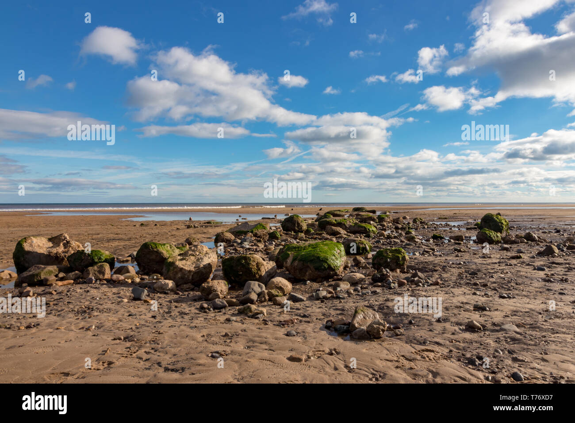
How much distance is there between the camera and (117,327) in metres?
5.28

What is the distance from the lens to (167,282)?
7.70 m

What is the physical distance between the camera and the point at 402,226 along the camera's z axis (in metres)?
22.6

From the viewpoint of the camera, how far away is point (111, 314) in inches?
234

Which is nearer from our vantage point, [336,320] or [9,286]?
[336,320]

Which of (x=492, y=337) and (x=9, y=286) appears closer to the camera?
(x=492, y=337)

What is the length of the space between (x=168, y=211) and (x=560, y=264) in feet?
176

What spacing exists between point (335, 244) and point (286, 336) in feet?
16.7

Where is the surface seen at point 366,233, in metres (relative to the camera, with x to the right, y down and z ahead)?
(4.42, 1.23, 17.75)

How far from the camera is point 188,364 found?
400 centimetres

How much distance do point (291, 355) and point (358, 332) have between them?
1.16 meters

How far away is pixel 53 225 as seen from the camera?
2662 centimetres

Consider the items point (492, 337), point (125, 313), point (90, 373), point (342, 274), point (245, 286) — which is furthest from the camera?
point (342, 274)

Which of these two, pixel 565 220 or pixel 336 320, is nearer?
pixel 336 320

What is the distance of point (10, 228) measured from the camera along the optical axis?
76.9 feet

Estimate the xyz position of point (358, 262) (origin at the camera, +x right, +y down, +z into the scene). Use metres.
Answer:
(2.31, 1.65, 10.33)

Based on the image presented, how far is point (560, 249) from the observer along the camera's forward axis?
40.2 ft

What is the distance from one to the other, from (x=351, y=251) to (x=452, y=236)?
293 inches

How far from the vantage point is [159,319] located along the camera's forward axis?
573 centimetres

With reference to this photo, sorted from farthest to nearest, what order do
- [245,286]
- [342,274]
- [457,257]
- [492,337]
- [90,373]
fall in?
[457,257] > [342,274] > [245,286] > [492,337] > [90,373]

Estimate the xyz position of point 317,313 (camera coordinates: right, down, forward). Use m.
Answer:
(0.56, 1.90, 5.94)

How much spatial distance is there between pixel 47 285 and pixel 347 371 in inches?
320
